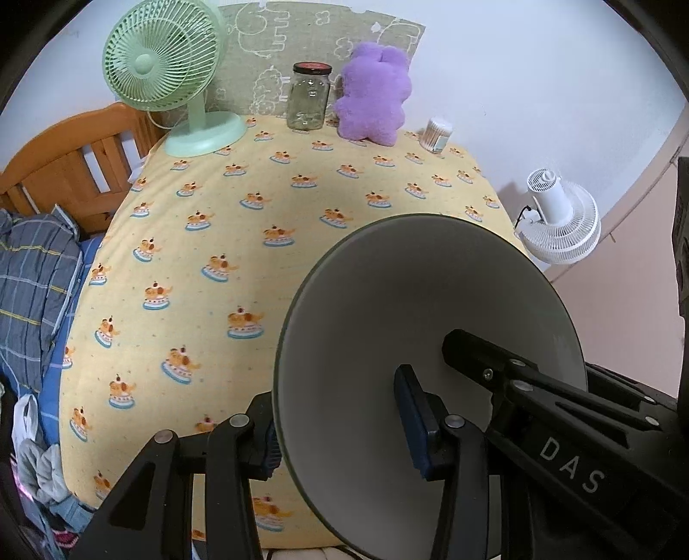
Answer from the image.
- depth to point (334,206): 35.3 cm
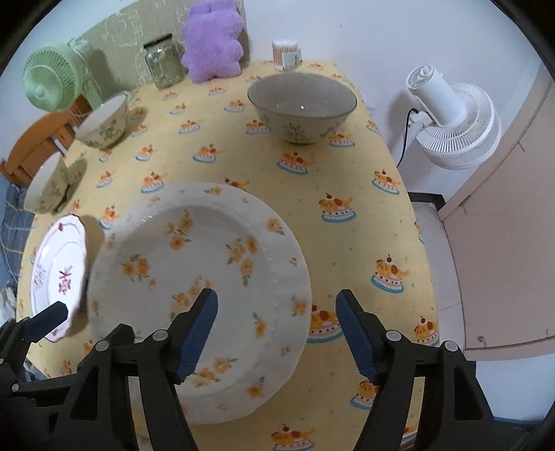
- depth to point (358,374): 15.1 cm
